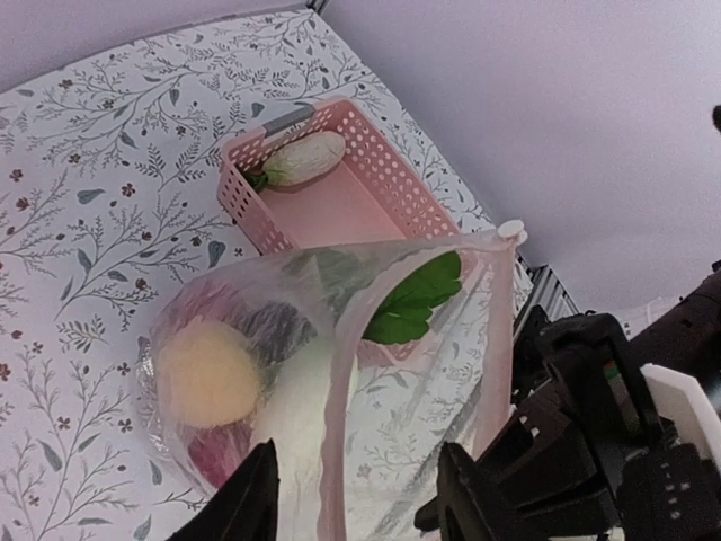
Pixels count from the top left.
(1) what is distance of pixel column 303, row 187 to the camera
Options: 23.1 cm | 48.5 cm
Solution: 48.5 cm
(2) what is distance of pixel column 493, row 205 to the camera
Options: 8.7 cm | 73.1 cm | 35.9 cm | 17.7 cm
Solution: 73.1 cm
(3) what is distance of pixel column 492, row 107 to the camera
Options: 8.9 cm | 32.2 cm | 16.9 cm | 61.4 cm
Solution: 61.4 cm
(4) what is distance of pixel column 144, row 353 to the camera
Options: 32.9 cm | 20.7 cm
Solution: 32.9 cm
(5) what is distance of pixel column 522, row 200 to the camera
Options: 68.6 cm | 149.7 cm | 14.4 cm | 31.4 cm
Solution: 68.6 cm
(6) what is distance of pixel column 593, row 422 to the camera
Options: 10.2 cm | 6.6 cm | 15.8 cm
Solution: 10.2 cm
